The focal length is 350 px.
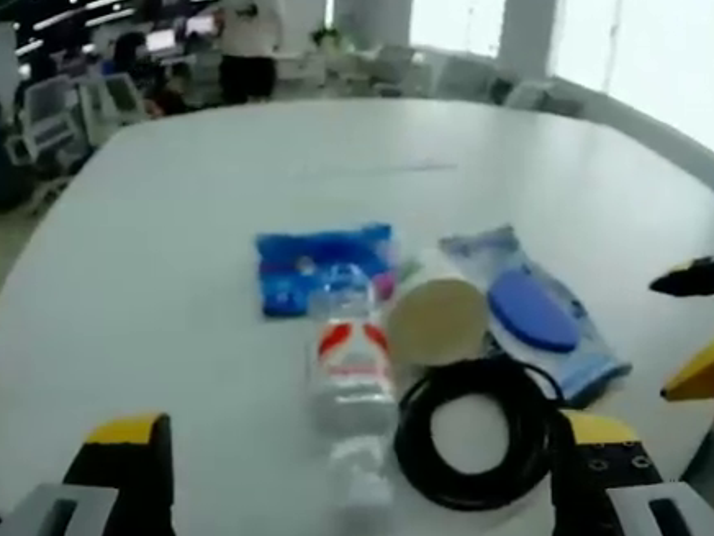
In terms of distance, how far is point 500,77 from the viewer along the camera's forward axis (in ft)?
7.199

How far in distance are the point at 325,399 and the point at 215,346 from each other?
0.124 m

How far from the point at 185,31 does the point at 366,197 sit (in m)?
3.124

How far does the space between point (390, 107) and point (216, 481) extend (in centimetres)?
102.1

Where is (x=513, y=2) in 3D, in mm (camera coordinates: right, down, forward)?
(1398, -2387, 2209)

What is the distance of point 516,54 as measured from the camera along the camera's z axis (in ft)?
7.969

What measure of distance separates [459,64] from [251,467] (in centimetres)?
261.4

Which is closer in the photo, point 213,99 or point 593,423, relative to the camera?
point 593,423

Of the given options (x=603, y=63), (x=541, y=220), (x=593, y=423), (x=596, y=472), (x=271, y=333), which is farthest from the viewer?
(x=603, y=63)

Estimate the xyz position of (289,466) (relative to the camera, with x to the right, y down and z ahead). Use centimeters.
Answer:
(-4.2, 12.2, 18.7)

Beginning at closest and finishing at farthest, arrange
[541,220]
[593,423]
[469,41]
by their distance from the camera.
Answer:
[593,423], [541,220], [469,41]

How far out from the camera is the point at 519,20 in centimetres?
223.2

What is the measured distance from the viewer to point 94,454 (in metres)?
0.061

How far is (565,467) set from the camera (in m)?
0.071

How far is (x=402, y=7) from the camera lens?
373.6cm

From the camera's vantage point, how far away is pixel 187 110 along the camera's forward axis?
6.723 ft

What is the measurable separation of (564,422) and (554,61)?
10.113 ft

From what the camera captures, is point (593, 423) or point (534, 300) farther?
point (534, 300)

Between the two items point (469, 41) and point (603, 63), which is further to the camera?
point (469, 41)

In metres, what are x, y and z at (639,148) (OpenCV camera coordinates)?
(1.439, -0.613, 1.259)

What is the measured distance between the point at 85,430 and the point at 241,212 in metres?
0.315

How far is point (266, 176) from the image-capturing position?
0.514 m

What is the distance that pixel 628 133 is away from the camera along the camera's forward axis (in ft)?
5.657
